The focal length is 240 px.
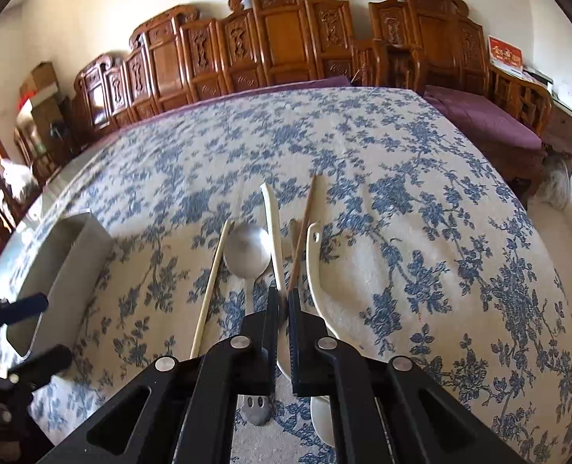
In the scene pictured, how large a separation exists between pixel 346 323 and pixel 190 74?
1457 millimetres

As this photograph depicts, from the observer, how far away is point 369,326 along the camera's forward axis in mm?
154

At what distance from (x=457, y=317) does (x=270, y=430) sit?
0.511 ft

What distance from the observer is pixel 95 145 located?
122.1 cm

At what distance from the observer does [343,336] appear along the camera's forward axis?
151 mm

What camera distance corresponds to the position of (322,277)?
18.8cm

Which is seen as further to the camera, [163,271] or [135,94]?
[135,94]

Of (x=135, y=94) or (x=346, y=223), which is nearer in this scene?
(x=346, y=223)

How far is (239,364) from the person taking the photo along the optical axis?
7.1 cm

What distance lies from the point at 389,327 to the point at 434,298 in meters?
0.046

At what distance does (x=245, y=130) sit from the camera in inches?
16.29

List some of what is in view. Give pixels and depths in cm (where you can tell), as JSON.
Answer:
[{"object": "pale chopstick", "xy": [211, 285], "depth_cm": 19.7}, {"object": "white soup spoon", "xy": [317, 281], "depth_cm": 18.5}, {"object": "metal spoon", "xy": [245, 254], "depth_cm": 20.4}, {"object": "long white knife", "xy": [271, 223]}, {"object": "tray", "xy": [69, 254]}, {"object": "brown chopstick", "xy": [304, 230], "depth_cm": 22.3}]

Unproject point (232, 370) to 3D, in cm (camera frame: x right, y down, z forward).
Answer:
(-1.7, 4.4, 6.5)

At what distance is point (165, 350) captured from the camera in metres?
0.160

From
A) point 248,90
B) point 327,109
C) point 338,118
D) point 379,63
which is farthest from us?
point 248,90

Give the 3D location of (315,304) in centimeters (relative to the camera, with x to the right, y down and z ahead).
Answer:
(2.2, 5.4, 17.0)

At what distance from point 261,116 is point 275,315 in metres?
0.448

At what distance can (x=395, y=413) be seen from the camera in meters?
0.050
